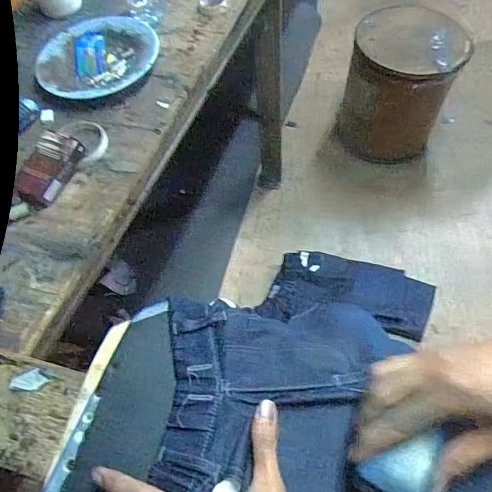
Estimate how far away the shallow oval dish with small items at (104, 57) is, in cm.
71.7
